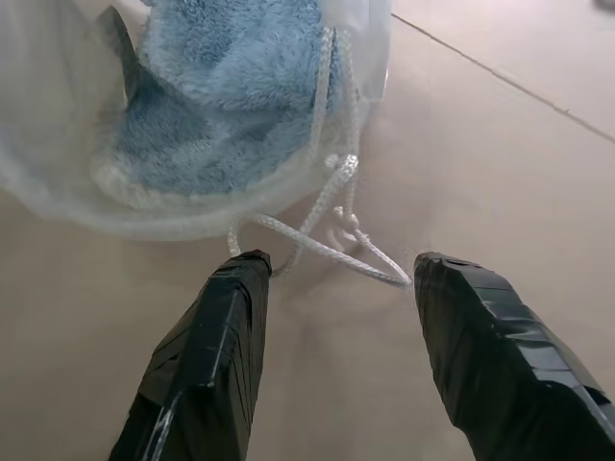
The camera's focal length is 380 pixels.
Check whether the distance from the camera to the point at (320, 276) exceeds 0.2 meters.

no

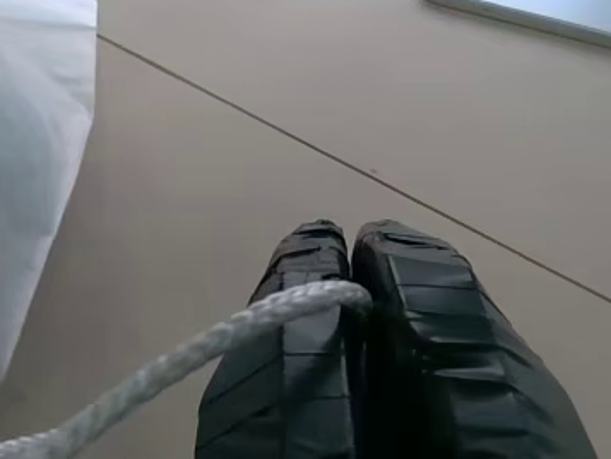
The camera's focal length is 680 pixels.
Check whether the distance from the camera to the point at (132, 237) exceeds 0.3 meters.

no

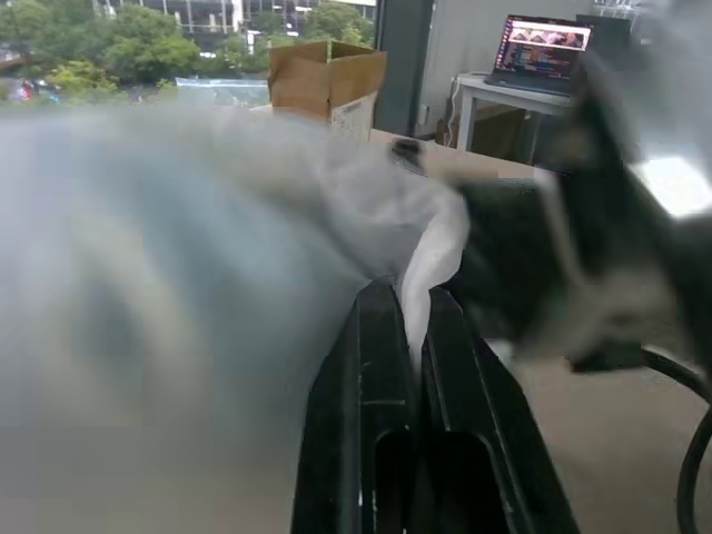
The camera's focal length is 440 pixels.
Check whether the distance from the camera to the point at (444, 348) exceeds 0.1 meters.

no

